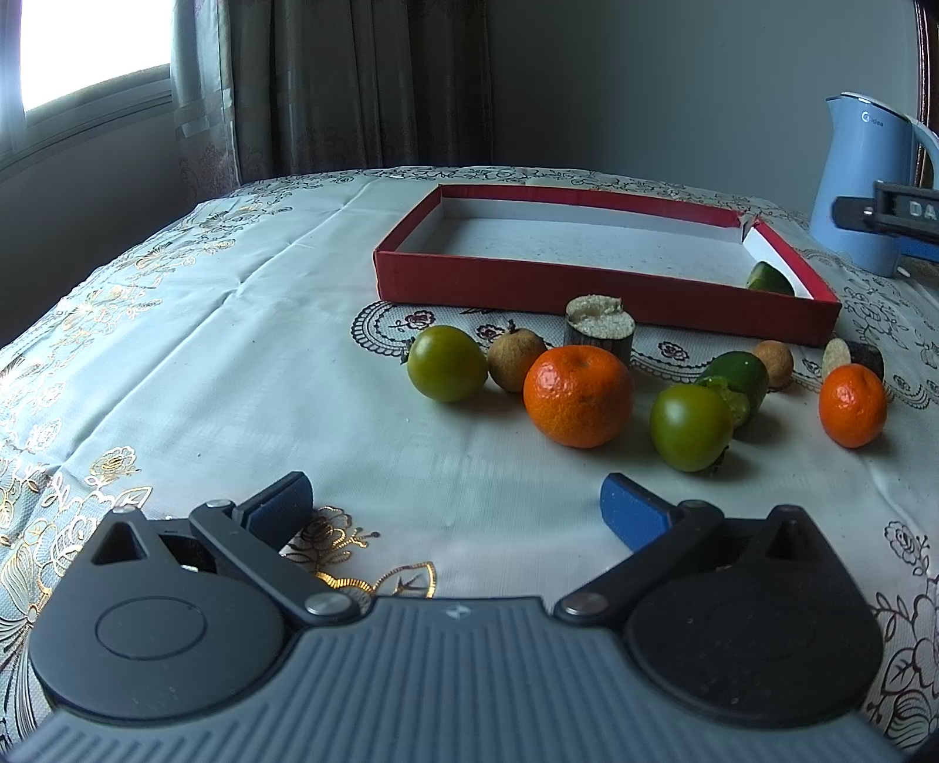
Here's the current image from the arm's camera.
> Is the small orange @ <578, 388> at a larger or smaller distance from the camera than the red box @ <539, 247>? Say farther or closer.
closer
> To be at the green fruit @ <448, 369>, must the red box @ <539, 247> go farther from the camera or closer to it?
closer
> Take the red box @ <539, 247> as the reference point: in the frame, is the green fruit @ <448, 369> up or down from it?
down
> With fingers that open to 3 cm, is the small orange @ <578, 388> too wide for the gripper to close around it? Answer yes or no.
yes
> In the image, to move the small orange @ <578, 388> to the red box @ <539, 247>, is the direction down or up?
up
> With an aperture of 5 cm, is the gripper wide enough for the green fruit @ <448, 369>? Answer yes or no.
yes
